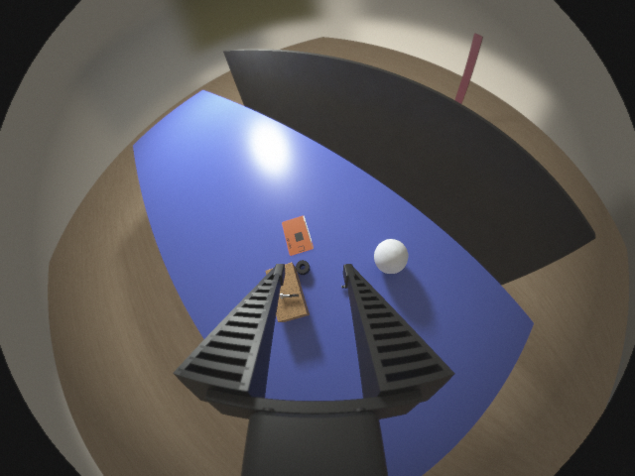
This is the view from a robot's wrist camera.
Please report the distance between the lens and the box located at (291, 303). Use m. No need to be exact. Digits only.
0.36
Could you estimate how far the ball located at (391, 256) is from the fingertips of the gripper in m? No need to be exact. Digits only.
0.23
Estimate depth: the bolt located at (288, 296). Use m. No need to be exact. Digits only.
0.36
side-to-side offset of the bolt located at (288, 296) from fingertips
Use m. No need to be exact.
0.05 left
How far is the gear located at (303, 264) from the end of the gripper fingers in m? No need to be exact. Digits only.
0.26
